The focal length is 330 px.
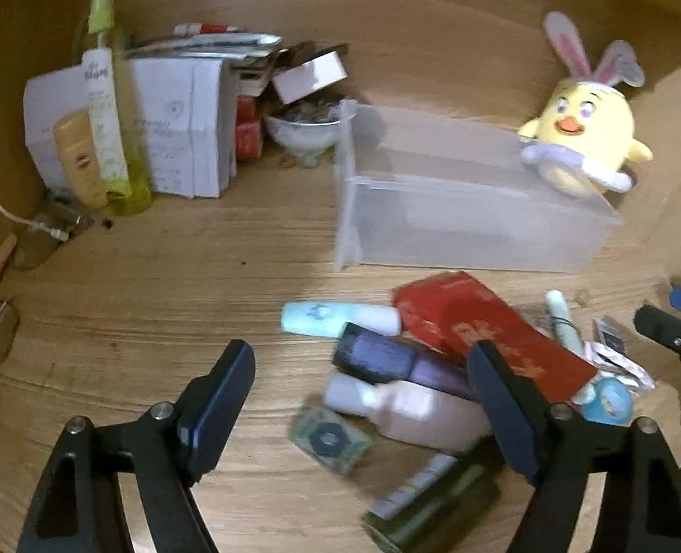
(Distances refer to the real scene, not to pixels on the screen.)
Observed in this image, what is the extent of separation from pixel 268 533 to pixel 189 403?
0.322 feet

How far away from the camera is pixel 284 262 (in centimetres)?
24.4

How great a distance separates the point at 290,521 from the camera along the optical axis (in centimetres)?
12.5

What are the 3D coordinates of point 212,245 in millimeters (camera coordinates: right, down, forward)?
(-103, -23, 249)

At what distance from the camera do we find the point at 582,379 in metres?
0.124

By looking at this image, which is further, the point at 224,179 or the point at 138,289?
the point at 224,179

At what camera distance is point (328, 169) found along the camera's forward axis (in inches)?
13.64

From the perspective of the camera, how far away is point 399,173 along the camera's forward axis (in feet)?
1.161

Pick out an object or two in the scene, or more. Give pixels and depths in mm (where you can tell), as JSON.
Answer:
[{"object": "red packet", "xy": [490, 334]}, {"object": "pink tube", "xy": [415, 409], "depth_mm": 160}, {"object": "bowl", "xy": [302, 131], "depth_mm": 311}, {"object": "clear plastic bin", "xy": [469, 217]}, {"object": "dark green bottle", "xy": [431, 506], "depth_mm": 107}, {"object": "purple bottle", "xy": [394, 361], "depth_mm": 168}]

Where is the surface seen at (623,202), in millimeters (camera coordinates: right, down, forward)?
(431, -108, 356)

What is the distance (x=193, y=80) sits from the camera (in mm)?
208

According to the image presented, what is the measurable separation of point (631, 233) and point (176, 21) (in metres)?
0.688

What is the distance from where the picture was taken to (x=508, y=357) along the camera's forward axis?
14.9cm

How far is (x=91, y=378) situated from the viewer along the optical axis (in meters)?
0.157

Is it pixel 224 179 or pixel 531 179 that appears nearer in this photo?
pixel 224 179

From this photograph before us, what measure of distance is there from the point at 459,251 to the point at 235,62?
0.241 m

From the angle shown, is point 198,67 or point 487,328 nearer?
point 487,328

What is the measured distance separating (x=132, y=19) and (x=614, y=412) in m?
0.610
